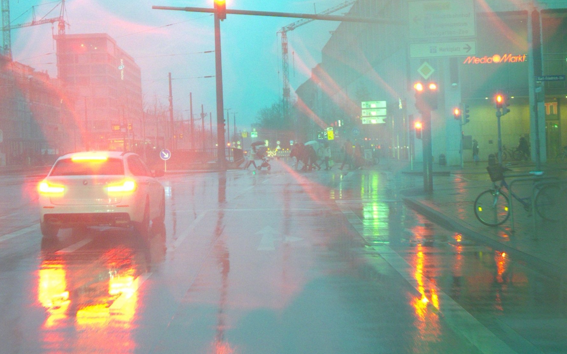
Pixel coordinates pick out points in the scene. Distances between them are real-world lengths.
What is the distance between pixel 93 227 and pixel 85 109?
197 cm

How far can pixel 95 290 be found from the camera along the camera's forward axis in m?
18.4

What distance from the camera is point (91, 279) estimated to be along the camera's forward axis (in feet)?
60.3

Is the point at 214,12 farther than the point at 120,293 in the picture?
Yes

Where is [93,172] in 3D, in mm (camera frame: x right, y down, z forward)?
(-3172, -69, 18349)

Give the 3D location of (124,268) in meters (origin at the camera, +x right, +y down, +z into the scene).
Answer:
(-2.65, 1.51, 18.36)

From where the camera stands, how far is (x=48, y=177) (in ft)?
60.0

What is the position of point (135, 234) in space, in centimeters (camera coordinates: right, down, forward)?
(-248, 96, 1837)

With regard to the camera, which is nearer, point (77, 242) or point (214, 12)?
point (77, 242)

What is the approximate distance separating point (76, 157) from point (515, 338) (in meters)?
18.2

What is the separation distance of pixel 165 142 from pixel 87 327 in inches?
1738

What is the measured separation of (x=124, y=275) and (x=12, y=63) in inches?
653

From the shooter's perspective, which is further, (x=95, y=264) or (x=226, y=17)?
(x=226, y=17)

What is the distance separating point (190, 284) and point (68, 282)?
6.64 feet

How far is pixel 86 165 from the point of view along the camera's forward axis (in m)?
18.4

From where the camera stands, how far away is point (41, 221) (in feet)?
59.7

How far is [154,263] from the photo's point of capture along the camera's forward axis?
61.4 feet

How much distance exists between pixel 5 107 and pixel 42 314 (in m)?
16.3

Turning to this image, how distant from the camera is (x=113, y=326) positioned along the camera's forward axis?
1832cm

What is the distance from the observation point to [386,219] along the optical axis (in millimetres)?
79239

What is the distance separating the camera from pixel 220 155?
204 feet
